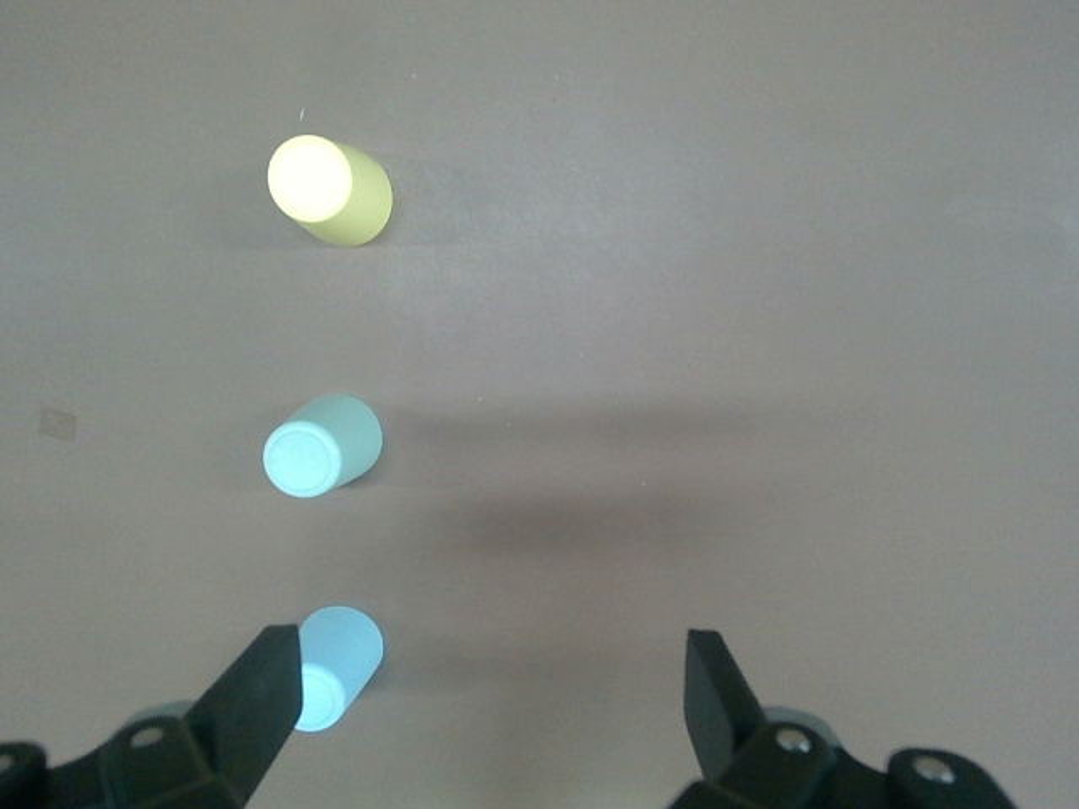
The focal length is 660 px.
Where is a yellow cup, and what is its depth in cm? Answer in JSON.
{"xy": [327, 186], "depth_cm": 43.0}
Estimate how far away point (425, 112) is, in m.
0.505
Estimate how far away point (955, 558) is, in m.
0.564
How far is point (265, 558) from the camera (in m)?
0.562
